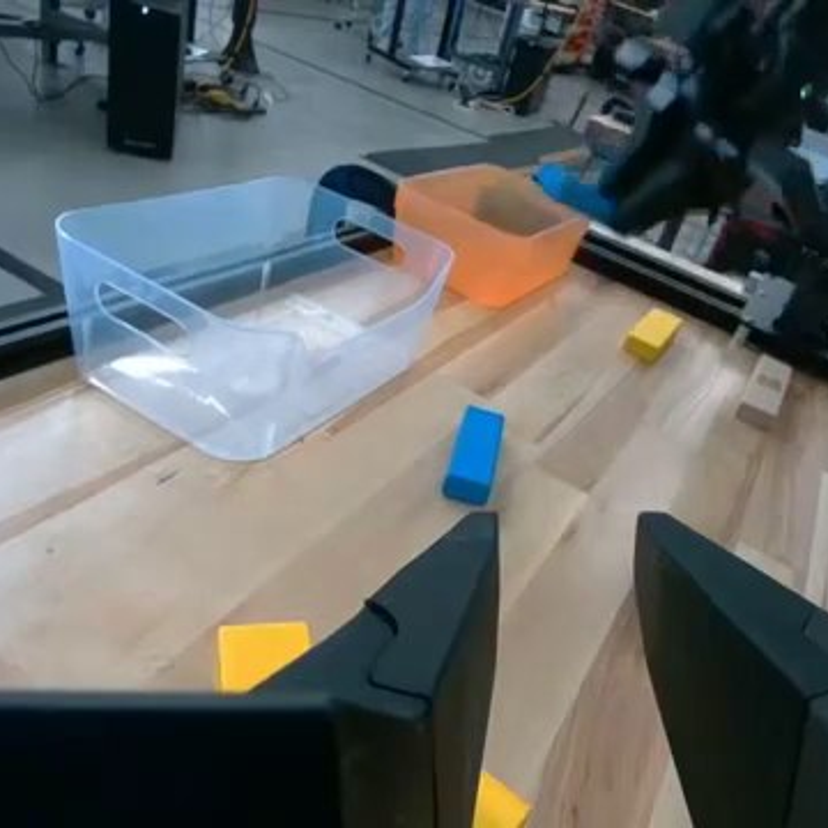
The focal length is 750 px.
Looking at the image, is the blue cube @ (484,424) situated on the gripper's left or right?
Left
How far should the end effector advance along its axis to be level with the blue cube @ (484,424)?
0.320 m
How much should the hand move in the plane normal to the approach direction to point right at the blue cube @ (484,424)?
Left: 0.027 m, down: 0.098 m
